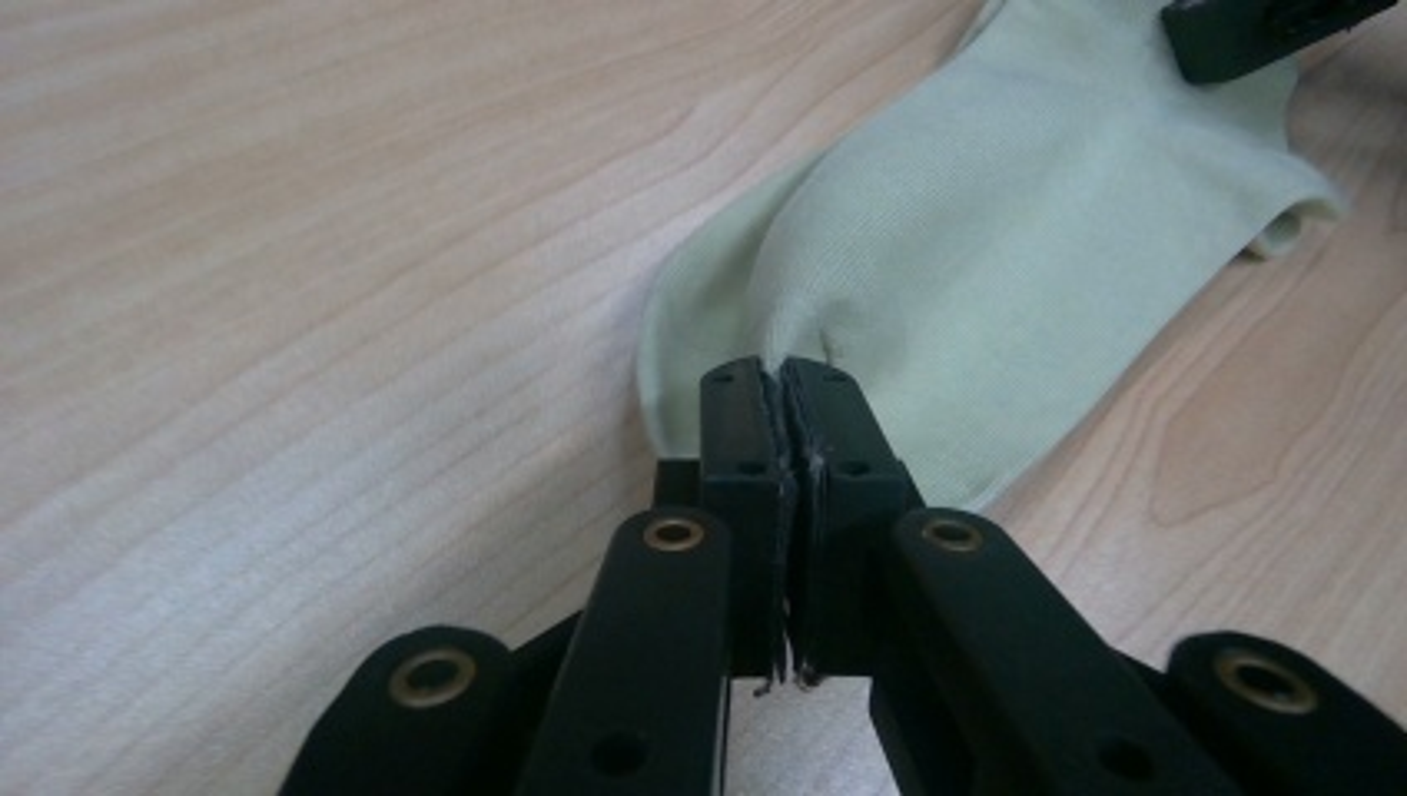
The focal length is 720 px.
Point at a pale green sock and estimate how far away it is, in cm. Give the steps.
Pixel: (970, 257)
Opposite edges: (870, 122), (1089, 406)
Apparent size = sqrt((1089 - 870)^2 + (406 - 122)^2) = 359 px
Real size ≈ 7.0 cm
Depth = focal length * real size / apparent size = 720 * 7.0 / 359 = 14.0 cm
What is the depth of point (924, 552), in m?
0.069
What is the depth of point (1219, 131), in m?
0.177
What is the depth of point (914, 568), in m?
0.067
